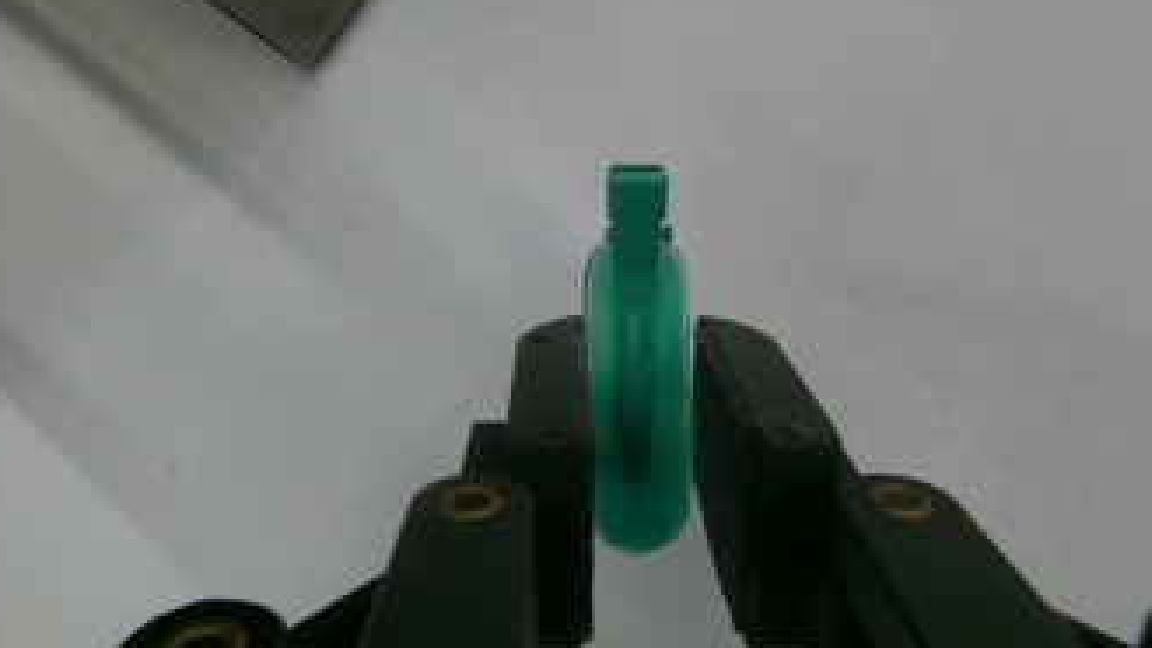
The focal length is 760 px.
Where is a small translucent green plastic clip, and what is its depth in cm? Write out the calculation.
Location: (635, 267)
Endpoints: (637, 166), (637, 551)
Size in the image = 551 - 166 = 385 px
True size ≈ 4.8 cm
Depth = focal length · true size / size in the image = 760 · 4.8 / 385 = 9.5 cm
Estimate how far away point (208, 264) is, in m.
0.168
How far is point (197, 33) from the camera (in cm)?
17.3
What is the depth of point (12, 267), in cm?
17.8
